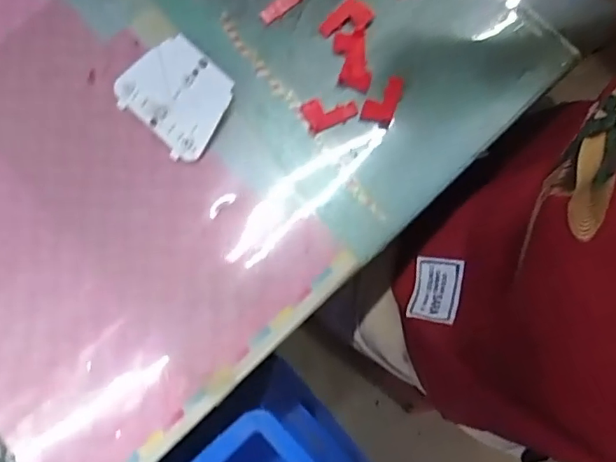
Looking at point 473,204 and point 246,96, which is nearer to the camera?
point 246,96

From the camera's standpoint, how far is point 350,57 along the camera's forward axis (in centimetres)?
39.6

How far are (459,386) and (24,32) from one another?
451 mm

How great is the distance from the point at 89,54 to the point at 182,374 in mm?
247

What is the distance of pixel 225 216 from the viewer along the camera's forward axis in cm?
37.5

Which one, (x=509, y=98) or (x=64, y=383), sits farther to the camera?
(x=509, y=98)

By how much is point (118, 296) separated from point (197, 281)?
0.055 meters

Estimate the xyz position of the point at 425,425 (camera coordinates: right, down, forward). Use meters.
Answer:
(0.248, 0.412, 1.134)

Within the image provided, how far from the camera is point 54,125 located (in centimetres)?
38.8

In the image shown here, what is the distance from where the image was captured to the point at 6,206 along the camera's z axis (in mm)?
371

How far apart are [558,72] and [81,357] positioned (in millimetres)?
398

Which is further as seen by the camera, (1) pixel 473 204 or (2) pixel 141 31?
(1) pixel 473 204

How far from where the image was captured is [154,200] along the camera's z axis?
0.378 m

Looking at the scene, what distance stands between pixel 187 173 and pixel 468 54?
9.04 inches

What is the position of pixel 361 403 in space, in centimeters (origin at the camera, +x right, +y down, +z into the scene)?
(10.9, 35.2, 109.0)

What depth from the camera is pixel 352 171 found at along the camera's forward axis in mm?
385

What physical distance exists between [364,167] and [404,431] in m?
0.870

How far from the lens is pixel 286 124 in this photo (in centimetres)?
39.0

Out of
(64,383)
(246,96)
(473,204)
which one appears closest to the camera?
(64,383)

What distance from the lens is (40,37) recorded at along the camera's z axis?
1.296ft

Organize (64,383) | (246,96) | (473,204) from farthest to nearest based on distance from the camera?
(473,204), (246,96), (64,383)

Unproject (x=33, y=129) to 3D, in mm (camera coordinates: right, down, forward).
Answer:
(-204, -76, 386)

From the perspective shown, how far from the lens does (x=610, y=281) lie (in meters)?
0.249
